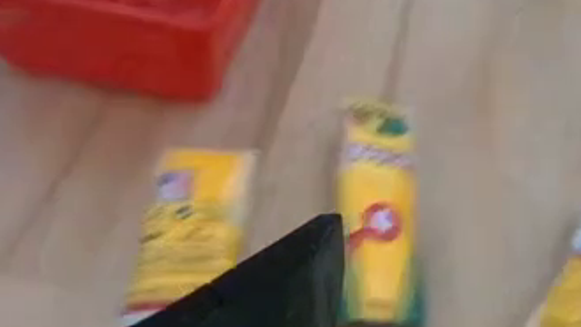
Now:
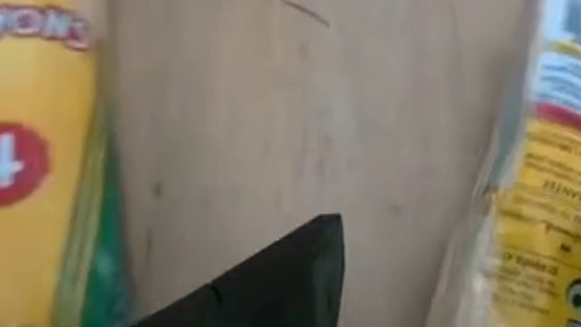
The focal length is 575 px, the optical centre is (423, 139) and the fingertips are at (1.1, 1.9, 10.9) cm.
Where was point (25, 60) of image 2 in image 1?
[392, 175]
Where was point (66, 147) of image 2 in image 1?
[407, 221]
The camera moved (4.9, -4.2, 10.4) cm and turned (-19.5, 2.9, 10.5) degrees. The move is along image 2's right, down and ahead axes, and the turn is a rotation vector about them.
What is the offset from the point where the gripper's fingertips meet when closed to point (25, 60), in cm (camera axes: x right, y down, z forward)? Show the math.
In image 1: (392, 175)
Lens distortion: small
With the camera's turn undone = (392, 175) rotated by (19.5, -2.9, -10.5) degrees = (350, -16)
Disparity in x = 350 - 25 = 325 px
Pixels from centre = 350 - 423 = -73 px
Depth = (focal length * move right - pixels from centre * move ahead) / disparity = (575 * 4.9 - (-73) * 10.4) / 325 = (2817.5 - (-759.2)) / 325 = 3576.7 / 325 = 11.0 cm
Right of the camera = (x - centre x) * depth / focal length = (25 - 423) * 11.0 / 575 = -7.6 cm
Down from the camera = (y - centre y) * depth / focal length = (60 - 139) * 11.0 / 575 = -1.5 cm
From the fingertips = (right, down, depth) - fingertips = (-7.6, -1.5, 11.0) - (1.1, 1.9, 10.9) = (-8.7, -3.4, 0.1) cm
Is that point where the fingertips would close? no
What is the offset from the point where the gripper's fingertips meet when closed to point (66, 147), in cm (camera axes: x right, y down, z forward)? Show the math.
In image 1: (407, 221)
Lens distortion: small
With the camera's turn undone = (407, 221) rotated by (19.5, -2.9, -10.5) degrees = (375, 29)
Disparity in x = 375 - 66 = 309 px
Pixels from centre = 375 - 423 = -48 px
Depth = (focal length * move right - pixels from centre * move ahead) / disparity = (575 * 4.9 - (-48) * 10.4) / 309 = (2817.5 - (-499.2)) / 309 = 3316.7 / 309 = 10.7 cm
Right of the camera = (x - centre x) * depth / focal length = (66 - 423) * 10.7 / 575 = -6.6 cm
Down from the camera = (y - centre y) * depth / focal length = (147 - 139) * 10.7 / 575 = 0.1 cm
From the fingertips = (right, down, depth) - fingertips = (-6.6, 0.1, 10.7) - (1.1, 1.9, 10.9) = (-7.7, -1.8, -0.2) cm
Is that point where the fingertips would close? no
